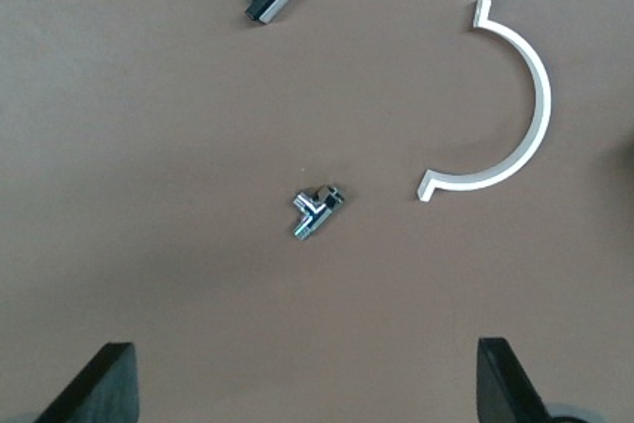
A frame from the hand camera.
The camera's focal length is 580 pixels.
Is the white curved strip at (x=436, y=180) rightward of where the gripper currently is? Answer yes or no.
Yes

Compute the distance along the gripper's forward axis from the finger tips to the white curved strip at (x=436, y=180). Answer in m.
Approx. 0.377m

